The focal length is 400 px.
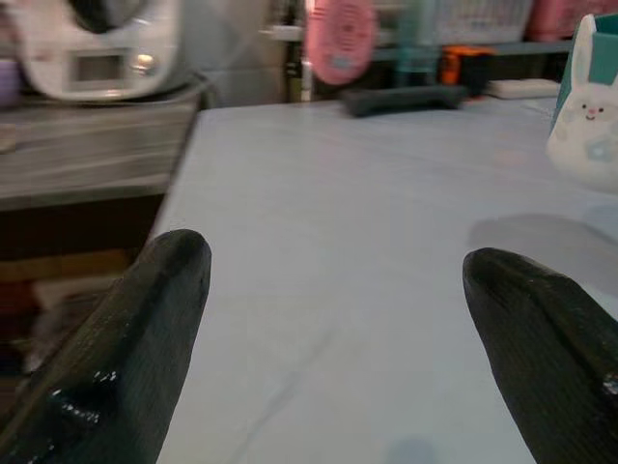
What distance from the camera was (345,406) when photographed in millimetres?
170

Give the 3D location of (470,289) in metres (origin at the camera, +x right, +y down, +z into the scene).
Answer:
(0.040, 0.015, 0.099)

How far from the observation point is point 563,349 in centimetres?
6.4

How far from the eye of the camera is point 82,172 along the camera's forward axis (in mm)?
445

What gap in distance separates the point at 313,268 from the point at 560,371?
0.665 feet

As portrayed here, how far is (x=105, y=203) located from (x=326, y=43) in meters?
0.420

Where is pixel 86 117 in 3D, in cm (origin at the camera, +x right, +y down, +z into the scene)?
(-40.1, -20.0, 69.1)

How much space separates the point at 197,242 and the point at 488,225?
0.271m

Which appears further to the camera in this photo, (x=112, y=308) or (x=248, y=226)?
(x=248, y=226)

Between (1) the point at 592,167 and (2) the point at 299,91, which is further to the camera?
(2) the point at 299,91

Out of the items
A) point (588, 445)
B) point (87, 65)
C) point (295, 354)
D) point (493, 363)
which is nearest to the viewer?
point (588, 445)

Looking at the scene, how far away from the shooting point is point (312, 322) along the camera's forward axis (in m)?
0.217

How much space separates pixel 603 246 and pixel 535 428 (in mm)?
266

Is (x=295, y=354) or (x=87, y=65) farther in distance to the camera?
(x=87, y=65)

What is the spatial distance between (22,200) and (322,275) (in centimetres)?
34.7

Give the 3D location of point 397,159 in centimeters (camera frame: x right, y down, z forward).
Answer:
(9.6, -8.0, 44.2)

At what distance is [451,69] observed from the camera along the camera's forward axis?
68.8 centimetres

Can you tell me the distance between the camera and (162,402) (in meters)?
0.070

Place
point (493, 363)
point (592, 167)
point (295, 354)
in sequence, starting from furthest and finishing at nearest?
1. point (592, 167)
2. point (295, 354)
3. point (493, 363)

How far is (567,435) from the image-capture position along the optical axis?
64 millimetres

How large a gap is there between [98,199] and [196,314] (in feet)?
1.266

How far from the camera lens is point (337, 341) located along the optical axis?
0.670 ft

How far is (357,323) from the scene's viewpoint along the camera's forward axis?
0.707 feet
